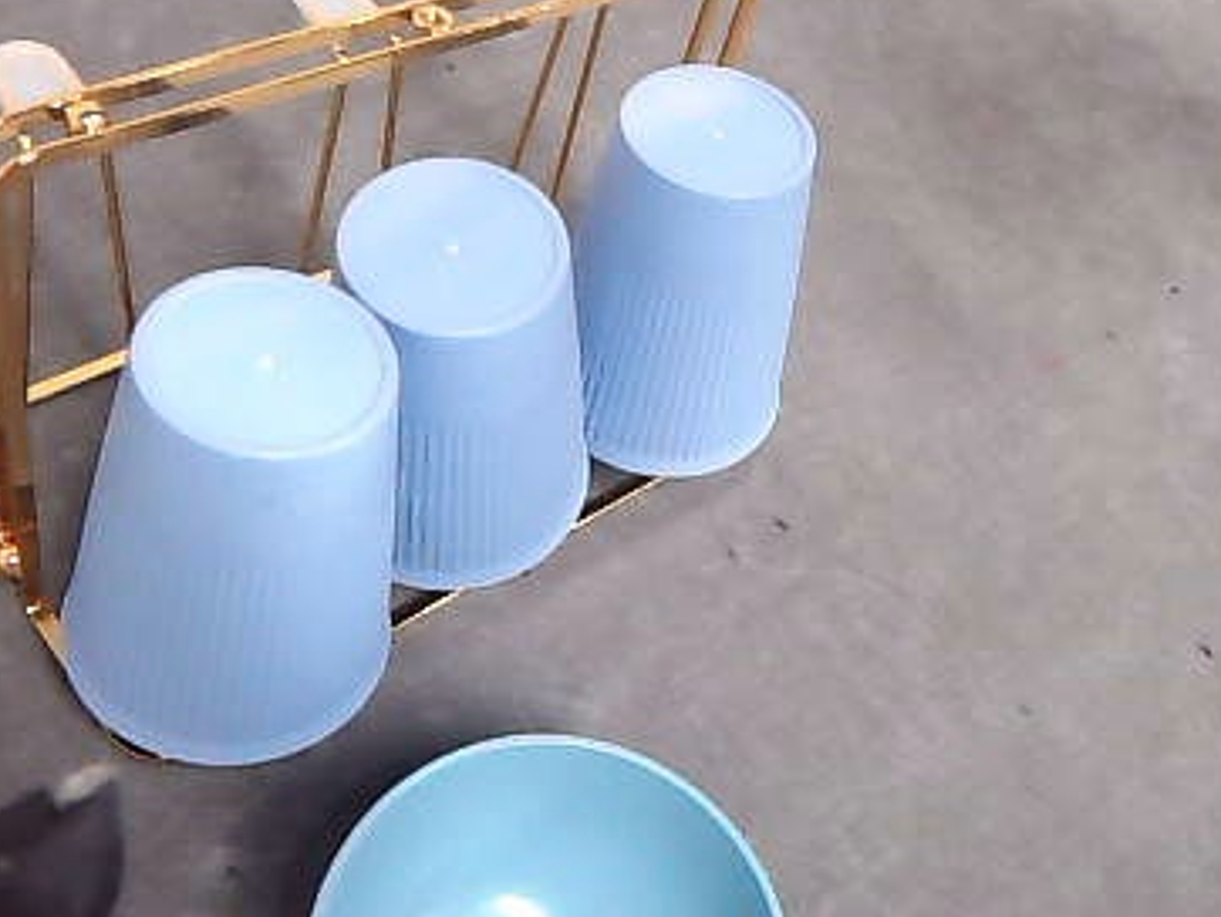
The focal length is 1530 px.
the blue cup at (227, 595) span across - 6.9 cm.
